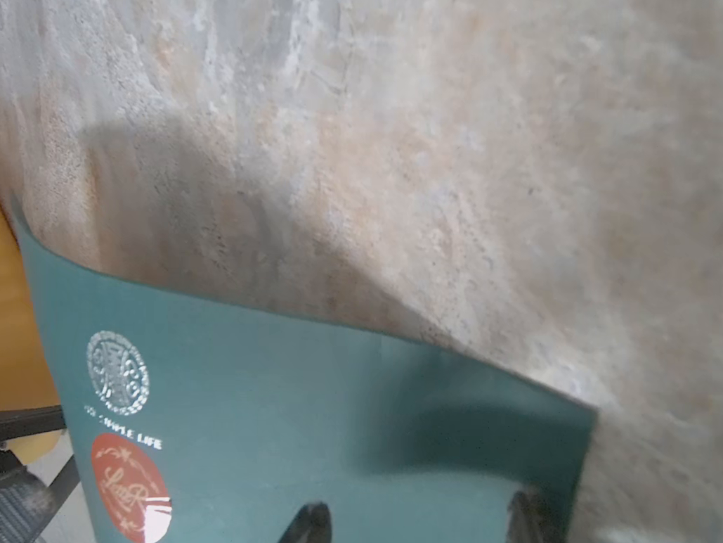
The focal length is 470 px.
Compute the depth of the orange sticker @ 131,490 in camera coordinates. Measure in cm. 17.7 centimeters
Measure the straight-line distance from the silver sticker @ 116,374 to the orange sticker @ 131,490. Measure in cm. 4.5 centimeters
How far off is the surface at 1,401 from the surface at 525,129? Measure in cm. 31.6 centimeters
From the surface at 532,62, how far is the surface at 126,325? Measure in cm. 13.0 centimeters
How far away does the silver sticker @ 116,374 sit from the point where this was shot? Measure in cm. 15.8 centimeters
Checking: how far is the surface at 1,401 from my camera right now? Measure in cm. 28.6 centimeters
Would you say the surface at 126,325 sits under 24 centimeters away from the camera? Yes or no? yes
